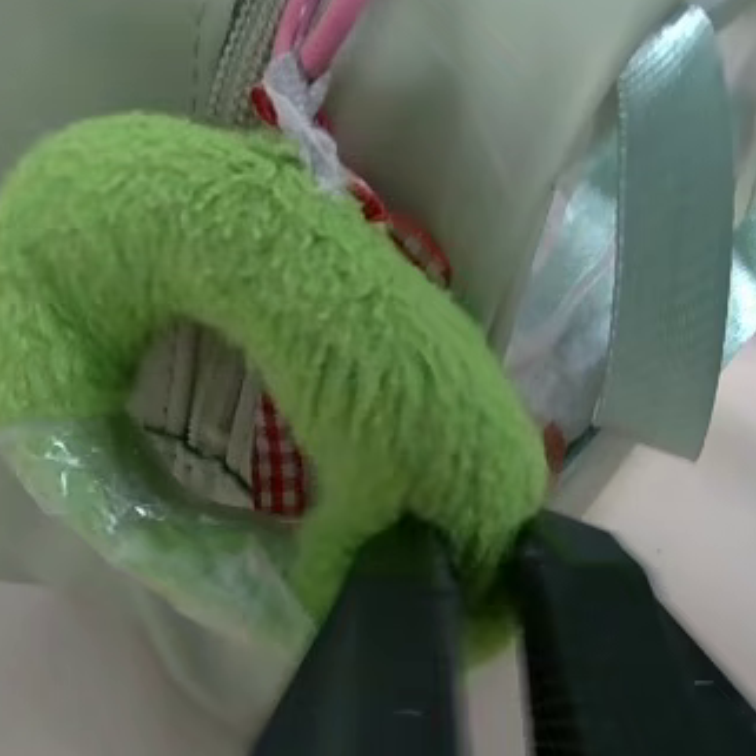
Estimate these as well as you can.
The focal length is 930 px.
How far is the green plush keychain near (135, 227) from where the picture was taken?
Approximately 0.092 meters
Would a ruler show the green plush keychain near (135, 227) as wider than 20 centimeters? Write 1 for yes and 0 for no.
0
